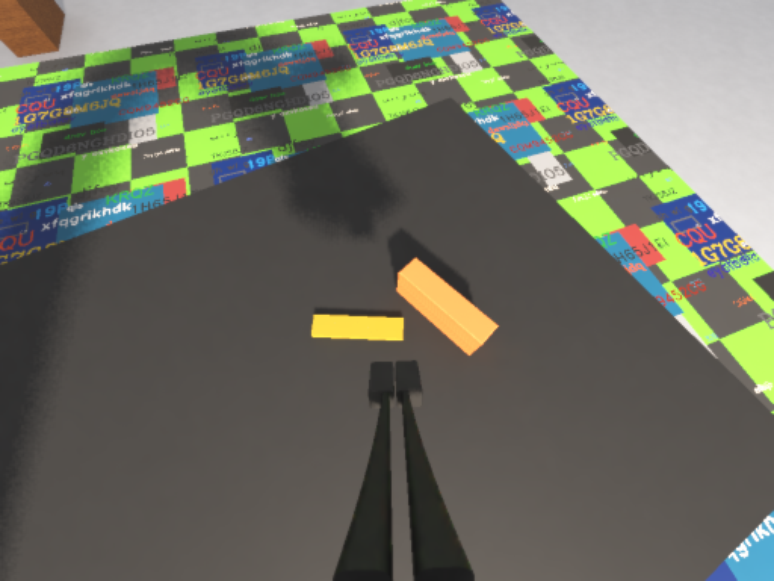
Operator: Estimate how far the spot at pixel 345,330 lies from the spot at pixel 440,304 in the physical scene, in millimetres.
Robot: 76
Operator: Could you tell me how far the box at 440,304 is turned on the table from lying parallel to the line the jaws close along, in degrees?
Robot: 47
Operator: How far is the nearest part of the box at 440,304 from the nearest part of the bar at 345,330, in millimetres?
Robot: 15
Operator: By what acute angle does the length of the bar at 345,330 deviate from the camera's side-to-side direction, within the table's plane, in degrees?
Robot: 2
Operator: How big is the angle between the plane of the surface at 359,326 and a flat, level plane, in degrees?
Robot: 0
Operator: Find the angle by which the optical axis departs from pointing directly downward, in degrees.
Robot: 25
